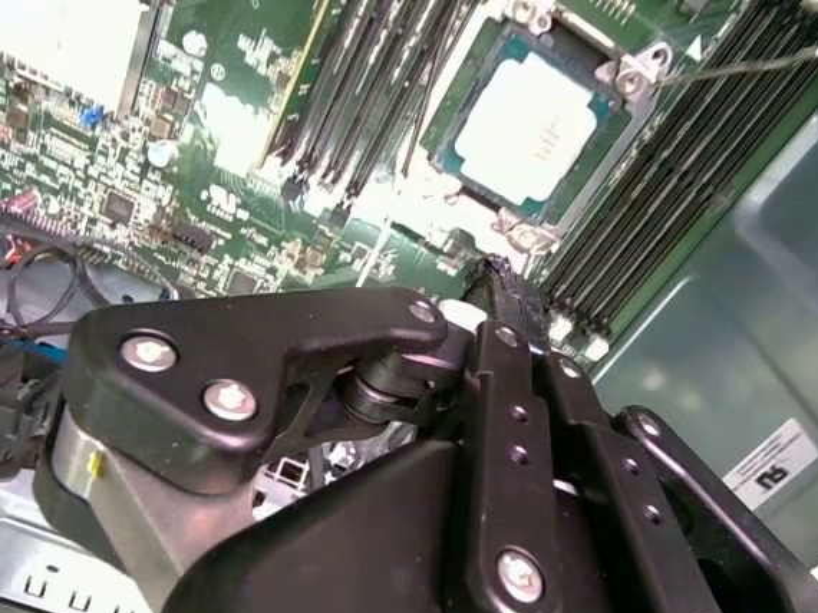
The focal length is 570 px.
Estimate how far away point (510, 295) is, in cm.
15.4
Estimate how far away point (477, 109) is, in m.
0.213
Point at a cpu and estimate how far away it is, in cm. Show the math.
Location: (530, 132)
Opposite edges: (489, 189), (562, 74)
Apparent size = sqrt((562 - 489)^2 + (189 - 74)^2) = 136 px
Real size ≈ 5.0 cm
Depth = focal length * real size / apparent size = 570 * 5.0 / 136 = 21.0 cm
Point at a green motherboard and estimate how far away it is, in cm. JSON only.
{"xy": [217, 117], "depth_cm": 22.4}
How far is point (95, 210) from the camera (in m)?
0.245
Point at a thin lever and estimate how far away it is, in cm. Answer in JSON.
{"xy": [746, 65], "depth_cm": 20.9}
